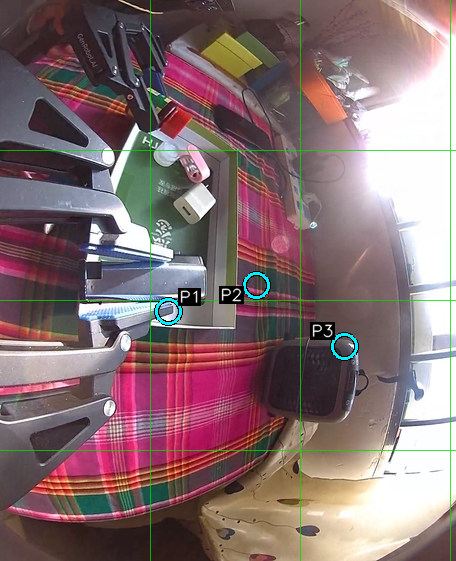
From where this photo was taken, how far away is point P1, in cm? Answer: 11.3
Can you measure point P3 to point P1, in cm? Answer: 23.6
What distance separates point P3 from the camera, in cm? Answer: 23.6
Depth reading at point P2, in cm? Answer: 30.5
